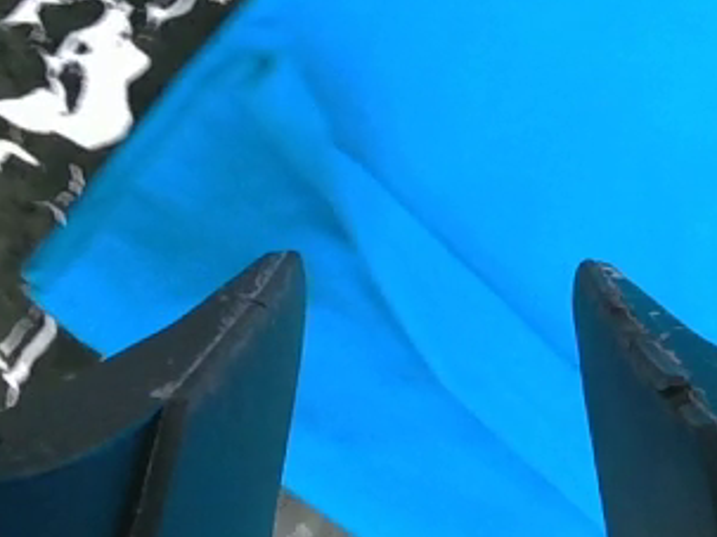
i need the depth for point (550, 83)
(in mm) Looks like 293 mm.
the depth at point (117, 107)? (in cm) I'd estimate 25.0 cm.
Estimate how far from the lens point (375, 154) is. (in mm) Close to 274 mm.
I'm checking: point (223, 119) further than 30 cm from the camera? No.
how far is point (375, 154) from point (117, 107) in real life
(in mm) Around 74 mm, point to point.
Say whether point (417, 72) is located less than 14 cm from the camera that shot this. No.
